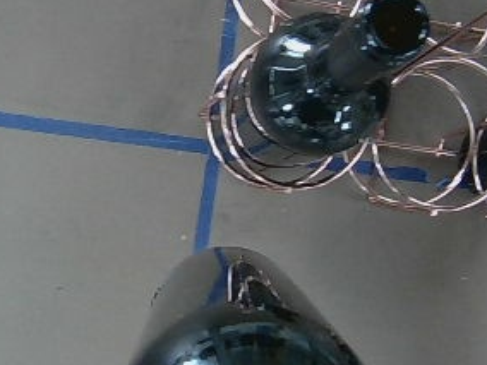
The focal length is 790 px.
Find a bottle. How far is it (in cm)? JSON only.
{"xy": [321, 72], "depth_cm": 36.1}
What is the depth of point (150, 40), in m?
0.536
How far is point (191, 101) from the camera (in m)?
0.542
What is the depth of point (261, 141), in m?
0.443
